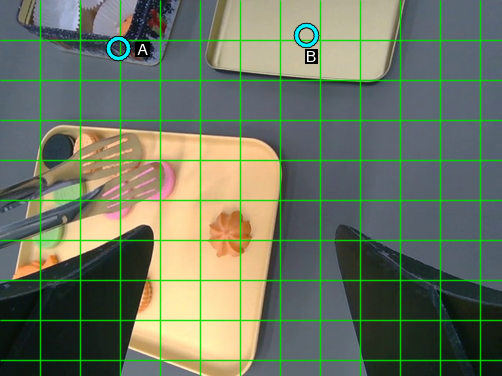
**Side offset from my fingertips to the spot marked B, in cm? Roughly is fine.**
right by 6 cm

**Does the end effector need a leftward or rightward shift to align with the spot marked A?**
left

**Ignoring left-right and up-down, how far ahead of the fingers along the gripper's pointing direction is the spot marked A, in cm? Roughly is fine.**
24 cm

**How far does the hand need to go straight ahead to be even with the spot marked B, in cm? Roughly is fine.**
22 cm

